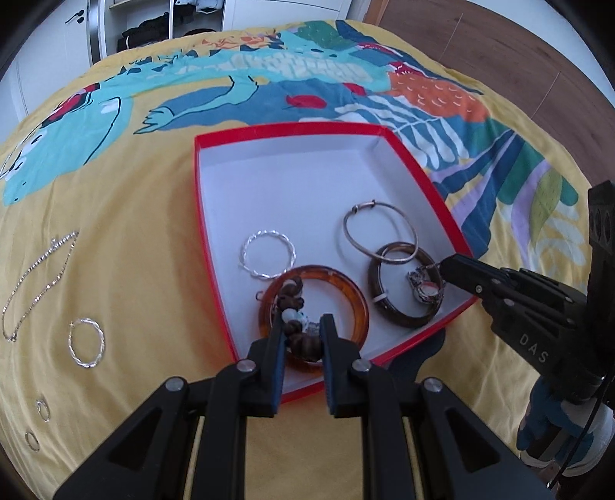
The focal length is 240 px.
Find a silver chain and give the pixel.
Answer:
(35, 277)

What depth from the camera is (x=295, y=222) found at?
0.627ft

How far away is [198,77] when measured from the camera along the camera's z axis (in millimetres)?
306

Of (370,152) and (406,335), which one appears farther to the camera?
(370,152)

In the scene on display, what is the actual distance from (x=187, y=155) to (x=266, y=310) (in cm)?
17.4

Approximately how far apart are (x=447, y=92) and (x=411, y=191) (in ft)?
1.318

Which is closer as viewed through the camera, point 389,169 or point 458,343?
point 458,343

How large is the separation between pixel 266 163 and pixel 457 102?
464mm

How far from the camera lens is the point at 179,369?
12.5 cm

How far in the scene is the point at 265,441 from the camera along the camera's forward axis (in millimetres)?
113

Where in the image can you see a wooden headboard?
(499, 50)

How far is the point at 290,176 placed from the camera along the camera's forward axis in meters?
0.211

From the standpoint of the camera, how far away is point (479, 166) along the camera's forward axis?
1.009 ft

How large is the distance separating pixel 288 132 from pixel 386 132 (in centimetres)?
11.5

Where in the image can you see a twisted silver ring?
[268, 254]

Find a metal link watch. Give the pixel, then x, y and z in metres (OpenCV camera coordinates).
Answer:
[424, 285], at (0.104, 0.023, 0.186)

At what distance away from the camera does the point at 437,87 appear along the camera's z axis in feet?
1.222

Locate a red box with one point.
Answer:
[210,215]

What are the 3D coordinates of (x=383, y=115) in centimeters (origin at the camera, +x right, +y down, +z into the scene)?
(13.1, -23.9, 32.4)

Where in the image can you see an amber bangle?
(355,307)

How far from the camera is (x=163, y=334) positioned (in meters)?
0.132

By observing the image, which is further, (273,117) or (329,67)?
(329,67)

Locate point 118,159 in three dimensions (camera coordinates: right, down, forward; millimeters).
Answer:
(-212, -113, 189)
